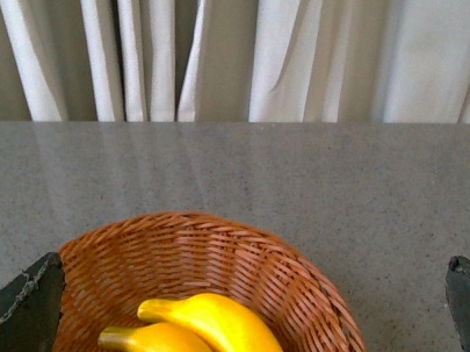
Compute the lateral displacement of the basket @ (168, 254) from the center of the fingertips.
Left by 4.8 cm.
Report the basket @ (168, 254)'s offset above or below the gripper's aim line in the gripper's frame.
Down by 18.2 cm.
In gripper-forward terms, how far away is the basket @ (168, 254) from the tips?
21.3 cm.
